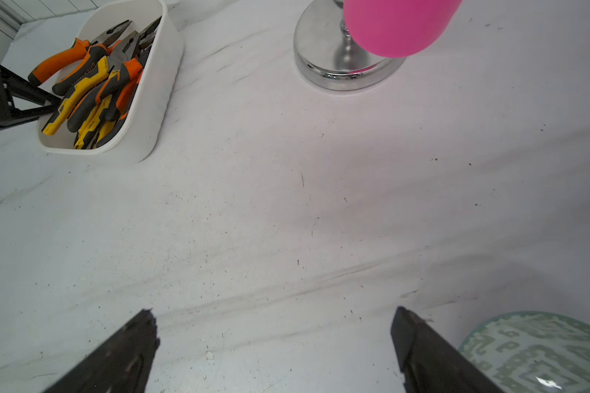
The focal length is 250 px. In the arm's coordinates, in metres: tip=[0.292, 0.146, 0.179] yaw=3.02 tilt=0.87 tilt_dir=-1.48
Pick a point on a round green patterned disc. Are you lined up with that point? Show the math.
Round green patterned disc: pixel (543, 352)
Where the gripper would land if lowered straight down: (316, 303)
Gap right in the picture ≈ 0.164 m
Gap up in the picture ≈ -0.025 m
Picture right, in the arm's axes = (cos(yaw), sin(yaw)) = (cos(3.02), sin(3.02)) = (-0.993, 0.121)
Picture up, in the arm's axes = (-sin(yaw), cos(yaw)) = (-0.121, -0.993)
Move = gap right * picture right + gap up * picture up = 0.164 * (-0.993, 0.121) + (-0.025) * (-0.121, -0.993) = (-0.160, 0.045) m
Target = tip + move = (0.292, 0.146) + (-0.160, 0.045) = (0.132, 0.191) m
Length of the move = sqrt((-0.160)^2 + 0.045^2) = 0.166 m
Lined up (within 0.02 m)? 0.166 >= 0.02, so no
